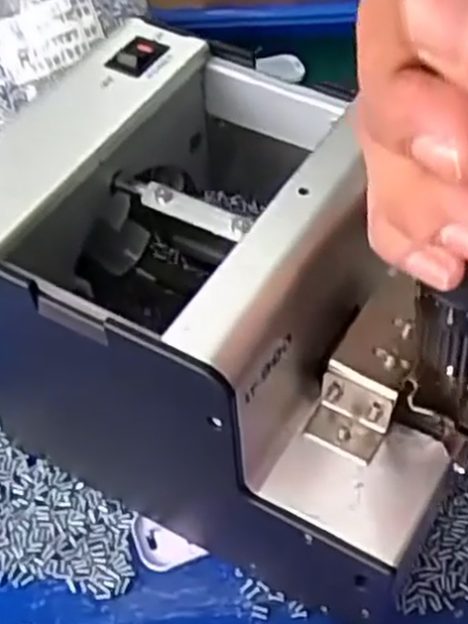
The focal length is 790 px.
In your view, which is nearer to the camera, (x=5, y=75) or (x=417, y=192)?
(x=417, y=192)

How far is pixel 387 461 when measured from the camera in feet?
0.86

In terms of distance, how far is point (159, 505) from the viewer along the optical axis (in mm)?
323

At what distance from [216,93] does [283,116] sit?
0.092 feet

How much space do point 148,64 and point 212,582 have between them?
0.20m

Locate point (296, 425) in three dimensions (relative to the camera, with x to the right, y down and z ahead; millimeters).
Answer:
(22, 39, 269)

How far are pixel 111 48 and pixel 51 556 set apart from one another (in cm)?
20.1

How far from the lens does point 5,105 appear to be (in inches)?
16.23

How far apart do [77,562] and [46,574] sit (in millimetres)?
13

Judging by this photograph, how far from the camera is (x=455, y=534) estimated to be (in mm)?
326

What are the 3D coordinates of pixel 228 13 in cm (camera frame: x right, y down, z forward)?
(-0.3, -18.6, 51.6)

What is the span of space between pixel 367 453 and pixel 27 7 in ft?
0.90

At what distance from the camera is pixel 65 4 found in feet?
1.30

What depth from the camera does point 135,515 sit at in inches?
13.22

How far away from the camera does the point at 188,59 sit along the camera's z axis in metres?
0.29

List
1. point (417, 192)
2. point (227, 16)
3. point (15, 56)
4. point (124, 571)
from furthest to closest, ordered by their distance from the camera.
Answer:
point (227, 16) → point (15, 56) → point (124, 571) → point (417, 192)

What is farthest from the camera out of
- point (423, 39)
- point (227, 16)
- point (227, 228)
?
point (227, 16)

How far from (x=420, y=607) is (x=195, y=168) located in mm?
198

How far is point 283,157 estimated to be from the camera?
31.0cm

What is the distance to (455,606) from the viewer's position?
1.011ft

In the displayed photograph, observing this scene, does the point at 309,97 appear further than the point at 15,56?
No

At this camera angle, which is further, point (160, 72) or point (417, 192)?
point (160, 72)

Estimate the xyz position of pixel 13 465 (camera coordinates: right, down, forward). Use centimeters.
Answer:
(-9.8, 6.9, 35.4)
